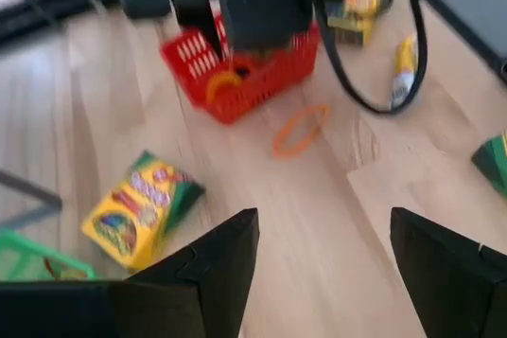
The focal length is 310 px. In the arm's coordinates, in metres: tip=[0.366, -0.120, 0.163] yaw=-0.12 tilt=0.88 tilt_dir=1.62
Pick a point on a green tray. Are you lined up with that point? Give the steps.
Green tray: pixel (26, 261)
Going straight down, the gripper lands at: (352, 292)
Gap right in the picture ≈ -0.295 m
Gap up in the picture ≈ 0.030 m
Picture right, in the arm's axes = (cos(yaw), sin(yaw)) = (cos(-0.12), sin(-0.12)) = (0.993, -0.120)
Picture up, in the arm's axes = (-sin(yaw), cos(yaw)) = (0.120, 0.993)
Move = gap right × picture right + gap up × picture up = -0.295 × (0.993, -0.120) + 0.030 × (0.120, 0.993) = (-0.289, 0.065) m
Target = tip + move = (0.366, -0.120) + (-0.289, 0.065) = (0.077, -0.055) m
Distance to move = √((-0.289)² + 0.065²) = 0.296 m
Lined up (within 0.02 m)? 0.296 ≥ 0.02, so no
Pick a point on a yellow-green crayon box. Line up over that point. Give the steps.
Yellow-green crayon box: pixel (141, 210)
Going straight down, the gripper lands at: (352, 292)
Gap right in the picture ≈ -0.188 m
Gap up in the picture ≈ 0.073 m
Picture right, in the arm's axes = (cos(yaw), sin(yaw)) = (cos(-0.12), sin(-0.12)) = (0.993, -0.120)
Picture up, in the arm's axes = (-sin(yaw), cos(yaw)) = (0.120, 0.993)
Move = gap right × picture right + gap up × picture up = -0.188 × (0.993, -0.120) + 0.073 × (0.120, 0.993) = (-0.178, 0.095) m
Target = tip + move = (0.366, -0.120) + (-0.178, 0.095) = (0.188, -0.025) m
Distance to move = √((-0.178)² + 0.095²) = 0.202 m
Lined up before the move (within 0.02 m)? 0.202 ≥ 0.02, so no
